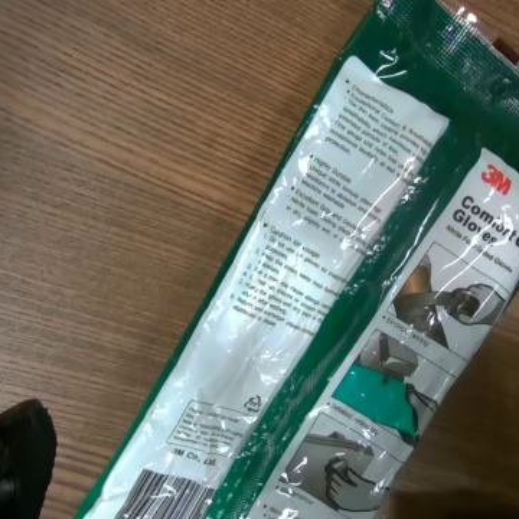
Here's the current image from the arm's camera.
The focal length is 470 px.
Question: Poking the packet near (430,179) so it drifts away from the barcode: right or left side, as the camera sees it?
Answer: left

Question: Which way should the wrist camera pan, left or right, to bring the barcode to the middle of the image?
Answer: left

